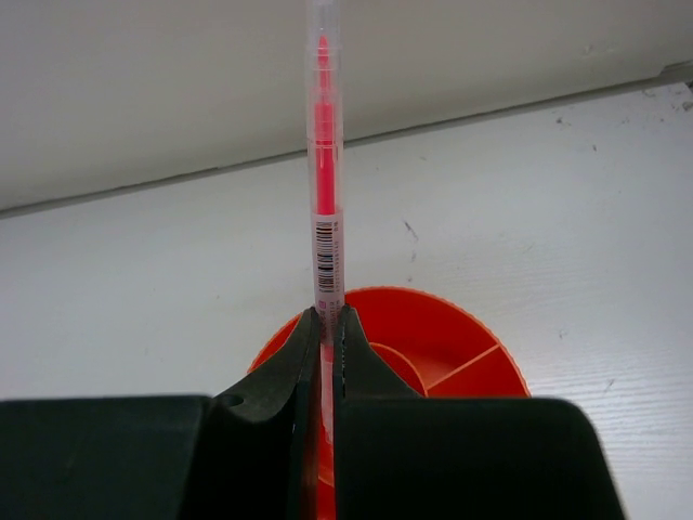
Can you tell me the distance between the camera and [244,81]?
0.421 metres

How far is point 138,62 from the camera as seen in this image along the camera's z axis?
0.401 m

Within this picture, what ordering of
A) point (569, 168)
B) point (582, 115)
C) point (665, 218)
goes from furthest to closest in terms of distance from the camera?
point (582, 115) > point (569, 168) > point (665, 218)

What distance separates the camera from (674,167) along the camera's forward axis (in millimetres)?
341

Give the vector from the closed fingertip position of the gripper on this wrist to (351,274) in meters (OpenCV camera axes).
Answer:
(0.008, -0.009, 0.217)

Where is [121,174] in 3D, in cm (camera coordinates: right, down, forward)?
(-28.1, -10.9, 52.7)

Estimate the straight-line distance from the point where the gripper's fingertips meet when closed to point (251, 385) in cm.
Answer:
6.8

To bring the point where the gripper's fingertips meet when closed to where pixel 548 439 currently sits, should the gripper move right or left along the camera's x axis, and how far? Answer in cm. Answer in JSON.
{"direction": "right", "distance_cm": 2.0}

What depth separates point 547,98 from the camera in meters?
0.434

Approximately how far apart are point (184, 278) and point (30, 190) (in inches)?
12.06

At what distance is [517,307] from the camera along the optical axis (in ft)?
1.025

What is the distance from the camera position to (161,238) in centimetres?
45.6

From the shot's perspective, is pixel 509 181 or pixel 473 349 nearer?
pixel 473 349

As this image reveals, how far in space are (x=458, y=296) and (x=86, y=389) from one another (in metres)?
0.331

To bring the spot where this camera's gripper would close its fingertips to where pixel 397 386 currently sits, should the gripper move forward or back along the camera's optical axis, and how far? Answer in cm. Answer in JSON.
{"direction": "back", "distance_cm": 6.7}

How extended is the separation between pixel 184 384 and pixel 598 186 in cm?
37.8

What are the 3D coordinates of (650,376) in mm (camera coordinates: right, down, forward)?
(190, 71, 266)

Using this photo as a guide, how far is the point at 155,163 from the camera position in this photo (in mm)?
512

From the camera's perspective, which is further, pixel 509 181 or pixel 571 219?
pixel 509 181

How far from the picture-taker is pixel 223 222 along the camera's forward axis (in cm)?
44.5

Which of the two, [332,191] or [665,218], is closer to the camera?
[332,191]

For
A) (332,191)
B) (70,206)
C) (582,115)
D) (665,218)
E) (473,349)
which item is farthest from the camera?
(70,206)

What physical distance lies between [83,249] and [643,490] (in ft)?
1.787

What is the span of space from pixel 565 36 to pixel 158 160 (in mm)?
450

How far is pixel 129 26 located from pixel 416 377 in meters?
0.389

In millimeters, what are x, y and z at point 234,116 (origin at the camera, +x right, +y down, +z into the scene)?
(-122, -157, 456)

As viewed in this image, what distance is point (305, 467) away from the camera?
2.58 inches
